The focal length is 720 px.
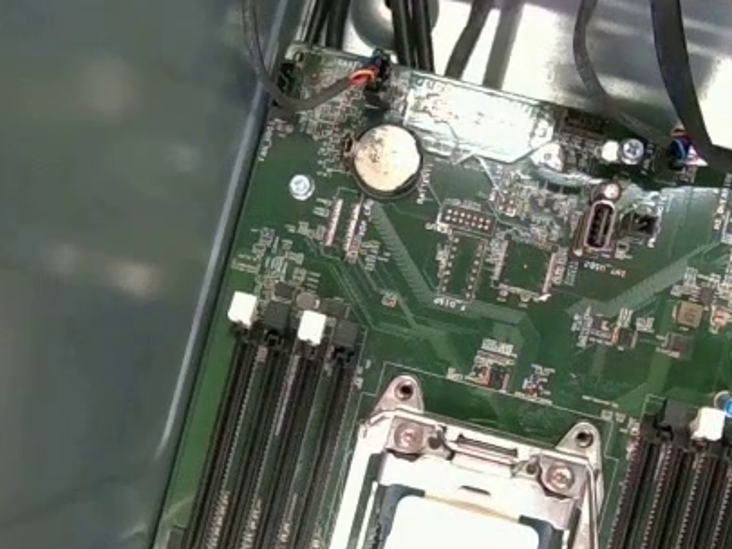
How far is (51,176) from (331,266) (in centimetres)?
10.2

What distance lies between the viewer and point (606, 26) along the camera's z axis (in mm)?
232

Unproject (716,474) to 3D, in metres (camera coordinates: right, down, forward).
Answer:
(0.103, 0.059, 0.198)

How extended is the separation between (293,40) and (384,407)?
0.394 ft

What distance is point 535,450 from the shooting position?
0.204 m

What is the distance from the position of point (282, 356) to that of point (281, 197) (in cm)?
4.9

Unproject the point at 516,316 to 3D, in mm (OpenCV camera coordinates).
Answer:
(46, 13, 214)

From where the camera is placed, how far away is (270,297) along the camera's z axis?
0.222m

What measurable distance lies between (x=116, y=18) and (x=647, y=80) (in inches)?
6.48

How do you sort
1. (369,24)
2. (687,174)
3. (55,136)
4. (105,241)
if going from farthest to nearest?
(369,24) → (687,174) → (105,241) → (55,136)

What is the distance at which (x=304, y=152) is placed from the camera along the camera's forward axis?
225 millimetres

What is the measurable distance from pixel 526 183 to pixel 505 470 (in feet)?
0.284

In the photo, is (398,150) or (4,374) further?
(398,150)

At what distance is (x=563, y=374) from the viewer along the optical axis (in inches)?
8.29

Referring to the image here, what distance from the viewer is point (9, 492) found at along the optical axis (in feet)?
0.460

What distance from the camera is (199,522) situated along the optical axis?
0.215 metres

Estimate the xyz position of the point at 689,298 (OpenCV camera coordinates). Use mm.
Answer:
(98, 7, 209)

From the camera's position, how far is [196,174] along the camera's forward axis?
0.633 ft

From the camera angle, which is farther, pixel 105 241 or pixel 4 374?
pixel 105 241

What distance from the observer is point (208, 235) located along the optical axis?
21.3cm

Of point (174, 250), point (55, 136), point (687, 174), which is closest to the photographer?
point (55, 136)

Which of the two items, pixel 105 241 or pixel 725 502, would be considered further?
pixel 725 502

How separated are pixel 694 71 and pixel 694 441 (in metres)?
0.119
